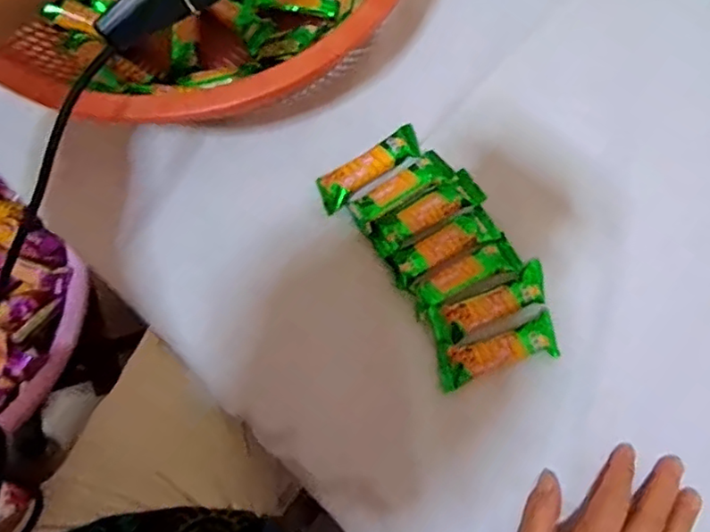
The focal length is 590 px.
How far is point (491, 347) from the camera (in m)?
0.428
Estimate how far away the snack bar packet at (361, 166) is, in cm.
47.8
